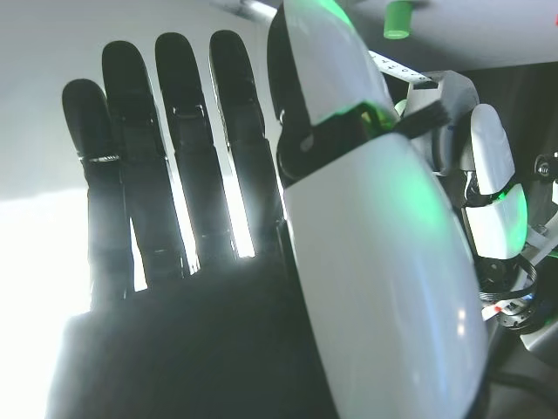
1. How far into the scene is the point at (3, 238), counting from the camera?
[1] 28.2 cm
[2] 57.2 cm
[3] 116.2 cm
[1] 28.2 cm
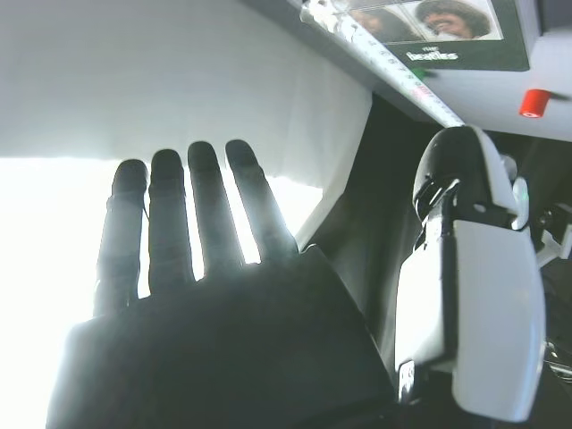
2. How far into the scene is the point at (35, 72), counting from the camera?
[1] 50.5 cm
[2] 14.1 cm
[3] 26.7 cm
[3] 26.7 cm
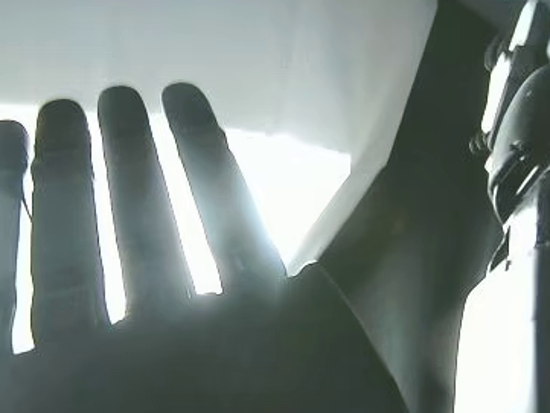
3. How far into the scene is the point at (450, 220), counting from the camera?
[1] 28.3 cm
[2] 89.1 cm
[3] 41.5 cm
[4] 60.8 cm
[2] 89.1 cm
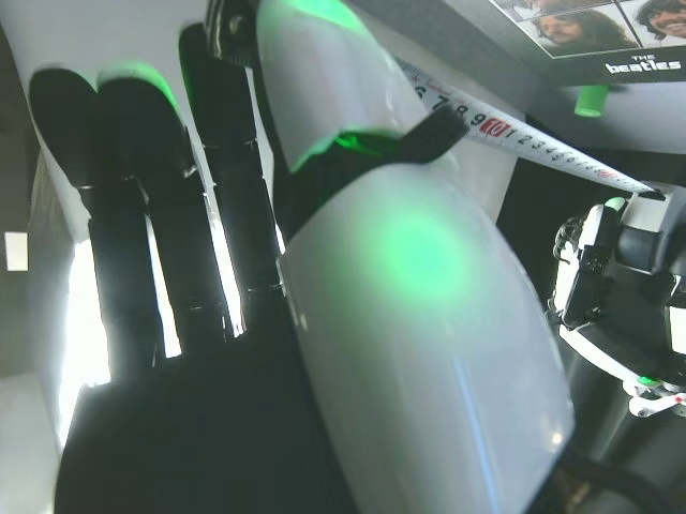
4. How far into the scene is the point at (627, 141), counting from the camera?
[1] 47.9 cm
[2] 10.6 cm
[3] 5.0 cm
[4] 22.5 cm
[1] 47.9 cm
